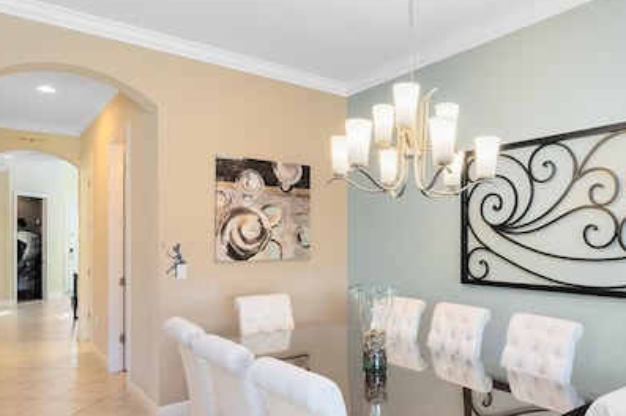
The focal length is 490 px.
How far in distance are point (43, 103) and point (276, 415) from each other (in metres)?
5.28

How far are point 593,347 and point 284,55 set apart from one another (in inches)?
122

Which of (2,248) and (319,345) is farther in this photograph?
(2,248)

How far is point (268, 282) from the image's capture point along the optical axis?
4.26 m

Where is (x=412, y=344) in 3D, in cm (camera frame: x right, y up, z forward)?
(62, -85, 295)

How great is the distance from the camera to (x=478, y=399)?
1892 mm

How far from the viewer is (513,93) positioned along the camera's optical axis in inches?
124

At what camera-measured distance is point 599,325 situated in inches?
100

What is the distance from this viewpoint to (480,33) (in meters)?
3.34

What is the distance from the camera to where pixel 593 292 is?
101 inches

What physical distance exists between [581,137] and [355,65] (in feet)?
6.82

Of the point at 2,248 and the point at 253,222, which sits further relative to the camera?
the point at 2,248

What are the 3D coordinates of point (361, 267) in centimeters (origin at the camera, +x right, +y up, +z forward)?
(47, -55, 452)

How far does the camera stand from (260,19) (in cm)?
343

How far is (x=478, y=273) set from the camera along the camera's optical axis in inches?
130

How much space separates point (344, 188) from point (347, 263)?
2.40 ft

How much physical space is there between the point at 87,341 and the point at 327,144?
436 centimetres

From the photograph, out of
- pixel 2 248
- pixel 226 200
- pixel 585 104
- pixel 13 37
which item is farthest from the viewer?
pixel 2 248

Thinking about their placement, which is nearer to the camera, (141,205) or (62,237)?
(141,205)

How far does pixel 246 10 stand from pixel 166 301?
215 centimetres

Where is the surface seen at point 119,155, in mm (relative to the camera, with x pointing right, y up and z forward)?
(-1904, 521, 5272)

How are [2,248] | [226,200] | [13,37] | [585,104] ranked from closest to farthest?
1. [585,104]
2. [13,37]
3. [226,200]
4. [2,248]

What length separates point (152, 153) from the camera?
3.97 meters
